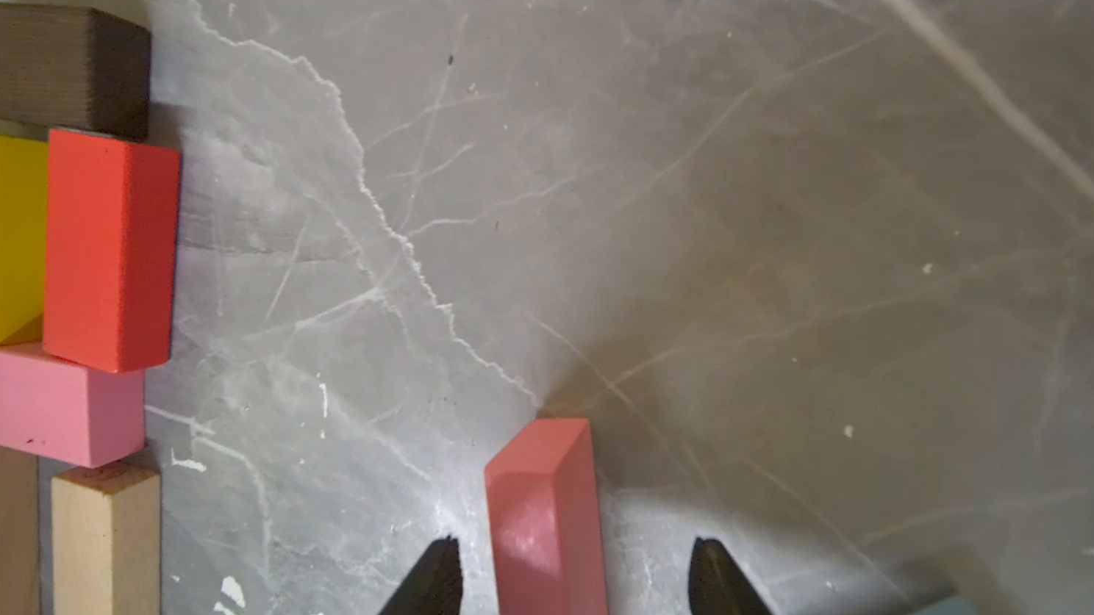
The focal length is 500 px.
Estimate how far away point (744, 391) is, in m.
0.111
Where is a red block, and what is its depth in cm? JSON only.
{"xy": [111, 221], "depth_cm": 13.4}
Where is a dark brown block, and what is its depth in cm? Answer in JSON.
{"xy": [43, 65], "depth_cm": 13.7}
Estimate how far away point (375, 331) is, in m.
0.133
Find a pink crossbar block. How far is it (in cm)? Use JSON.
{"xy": [32, 402], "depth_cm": 14.6}
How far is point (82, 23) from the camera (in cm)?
13.1
